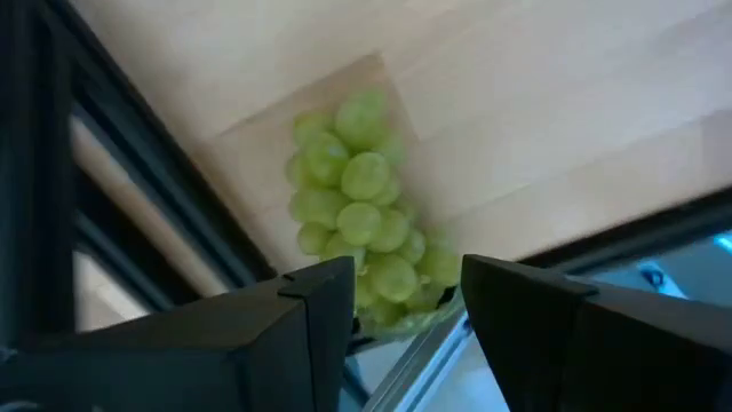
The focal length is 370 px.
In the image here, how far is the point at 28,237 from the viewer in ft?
0.371

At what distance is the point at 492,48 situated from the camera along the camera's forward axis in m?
0.160

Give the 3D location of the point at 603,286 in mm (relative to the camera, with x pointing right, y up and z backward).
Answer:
(44, -14, -69)

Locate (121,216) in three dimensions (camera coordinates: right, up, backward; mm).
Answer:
(-132, -4, -196)

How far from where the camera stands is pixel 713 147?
184mm

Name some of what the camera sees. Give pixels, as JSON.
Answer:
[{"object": "green grapes", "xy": [360, 229]}]

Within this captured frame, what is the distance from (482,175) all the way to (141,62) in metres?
0.171

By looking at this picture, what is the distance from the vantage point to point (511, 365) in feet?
0.272

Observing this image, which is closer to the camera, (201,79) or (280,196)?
(201,79)

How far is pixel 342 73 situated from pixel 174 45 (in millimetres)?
74

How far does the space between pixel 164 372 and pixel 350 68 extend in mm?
151

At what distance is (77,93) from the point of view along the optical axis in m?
0.150

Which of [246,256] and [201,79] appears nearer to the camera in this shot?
[201,79]

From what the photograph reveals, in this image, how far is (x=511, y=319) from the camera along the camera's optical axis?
0.083 metres

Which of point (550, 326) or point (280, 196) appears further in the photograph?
point (280, 196)

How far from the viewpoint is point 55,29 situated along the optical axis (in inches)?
5.47

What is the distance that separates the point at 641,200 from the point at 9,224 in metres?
0.274

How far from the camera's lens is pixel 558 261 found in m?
0.225
